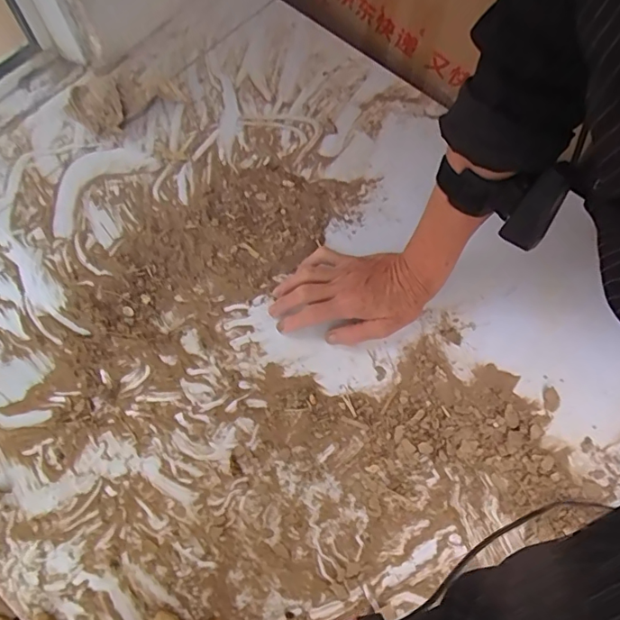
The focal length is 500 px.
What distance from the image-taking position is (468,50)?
580 mm

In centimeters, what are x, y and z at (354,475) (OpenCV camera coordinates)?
(4.1, 15.4, 45.5)

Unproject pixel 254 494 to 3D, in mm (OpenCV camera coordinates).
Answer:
(-51, 169, 448)

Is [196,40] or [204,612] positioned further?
[196,40]

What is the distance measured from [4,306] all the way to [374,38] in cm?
54.7

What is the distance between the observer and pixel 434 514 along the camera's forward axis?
44.4 centimetres

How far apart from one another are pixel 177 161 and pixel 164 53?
160 mm

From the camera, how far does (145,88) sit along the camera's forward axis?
1.977 ft

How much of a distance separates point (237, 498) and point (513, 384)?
0.288 metres

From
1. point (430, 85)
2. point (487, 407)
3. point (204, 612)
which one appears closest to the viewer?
point (204, 612)

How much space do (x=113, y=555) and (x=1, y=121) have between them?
1.655 feet

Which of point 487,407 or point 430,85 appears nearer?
point 487,407

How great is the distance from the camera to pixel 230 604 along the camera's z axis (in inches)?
16.20

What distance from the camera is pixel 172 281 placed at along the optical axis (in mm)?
527

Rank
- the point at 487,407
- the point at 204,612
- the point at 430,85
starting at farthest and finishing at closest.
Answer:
the point at 430,85 > the point at 487,407 > the point at 204,612

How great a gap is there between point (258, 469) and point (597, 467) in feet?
1.047

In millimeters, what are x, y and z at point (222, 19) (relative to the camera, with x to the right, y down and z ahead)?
(-111, -365, 667)

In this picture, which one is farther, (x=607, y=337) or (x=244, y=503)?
(x=607, y=337)

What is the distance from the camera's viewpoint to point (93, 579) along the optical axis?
0.416m

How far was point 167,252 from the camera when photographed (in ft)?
1.784

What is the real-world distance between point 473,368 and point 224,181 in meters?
0.337

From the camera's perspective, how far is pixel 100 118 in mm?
589

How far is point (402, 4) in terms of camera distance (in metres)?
0.607
